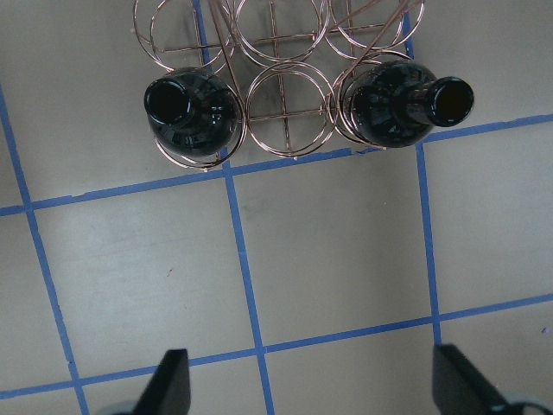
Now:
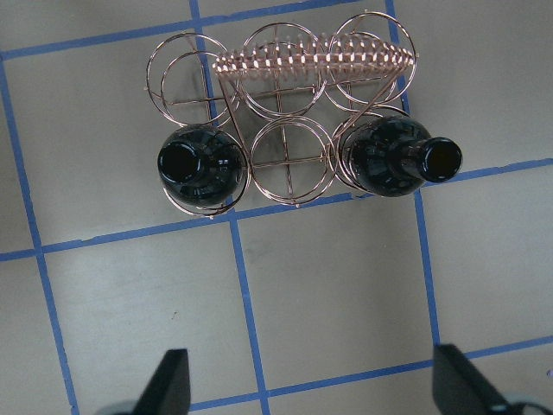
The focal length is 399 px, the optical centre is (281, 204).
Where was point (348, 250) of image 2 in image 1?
[347, 207]
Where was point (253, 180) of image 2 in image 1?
[249, 132]
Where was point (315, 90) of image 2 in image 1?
[315, 36]
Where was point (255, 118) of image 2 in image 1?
[251, 66]
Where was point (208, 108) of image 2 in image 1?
[201, 56]
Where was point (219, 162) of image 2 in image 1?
[213, 108]
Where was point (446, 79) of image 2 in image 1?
[454, 26]
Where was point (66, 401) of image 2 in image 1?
[63, 357]
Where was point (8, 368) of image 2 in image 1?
[3, 325]
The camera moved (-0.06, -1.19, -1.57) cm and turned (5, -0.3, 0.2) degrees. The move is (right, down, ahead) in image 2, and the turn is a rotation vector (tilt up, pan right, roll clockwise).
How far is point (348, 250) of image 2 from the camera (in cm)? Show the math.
Same point in image 1: (347, 207)
Lens distortion: small
Without the rotation = (347, 207) rotated by (-5, 0.3, -0.2) degrees = (350, 242)
Disparity in y = 242 - 250 = -8 px, too small to triangulate
Depth by eye ~ 51.3 cm
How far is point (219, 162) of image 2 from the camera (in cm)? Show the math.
Same point in image 1: (213, 108)
Lens distortion: small
Without the rotation = (213, 108) rotated by (-5, 0.3, -0.2) degrees = (216, 144)
Disparity in y = 144 - 162 = -18 px
Pixels from centre = 144 - 204 = -60 px
Depth = (focal length * move down - pixels from centre * move ahead) / disparity = (399 * (-1.19) - (-60) * (-1.57)) / (-18) = (-474.81 - 94.2) / (-18) = -569.01 / (-18) = 31.6 cm
